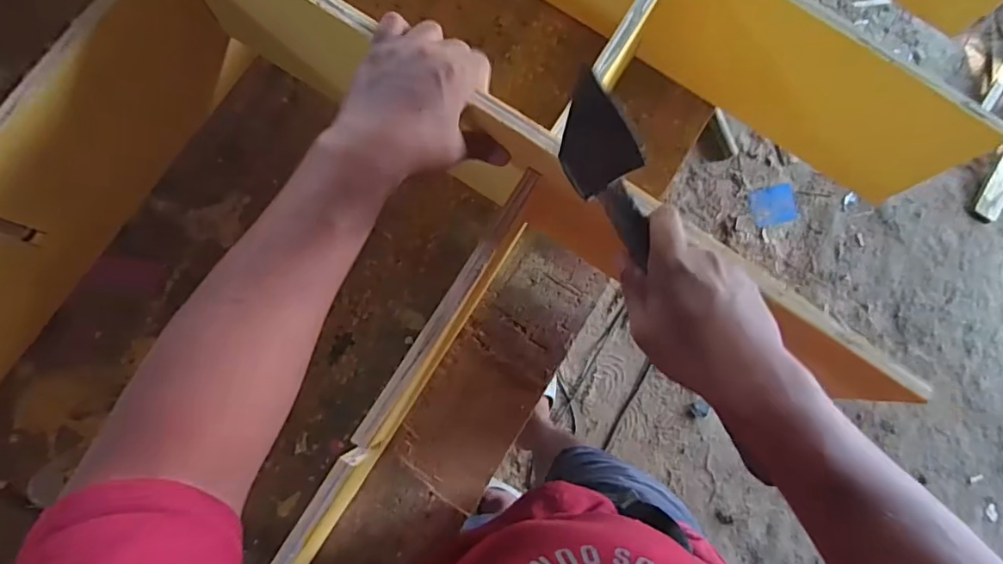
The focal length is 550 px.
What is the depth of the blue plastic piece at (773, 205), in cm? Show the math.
Endpoints: (750, 211), (796, 201)
Physical size: about 14.3 cm
Size in pixels = sqrt((796 - 750)^2 + (211 - 201)^2) = 47 px
Distance = focal length * physical size / size in pixels = 550 * 14.3 / 47 = 167.3 cm
